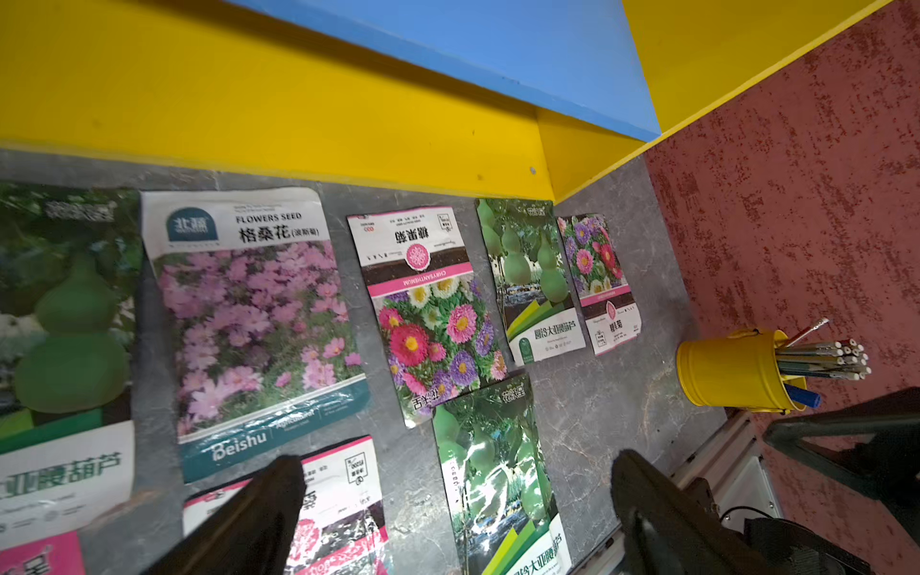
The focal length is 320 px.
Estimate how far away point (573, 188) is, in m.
0.393
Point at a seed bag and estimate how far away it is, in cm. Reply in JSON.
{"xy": [270, 374], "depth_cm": 21.4}
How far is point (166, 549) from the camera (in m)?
0.177
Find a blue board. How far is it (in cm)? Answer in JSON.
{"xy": [551, 52], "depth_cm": 23.4}
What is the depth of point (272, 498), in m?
0.081
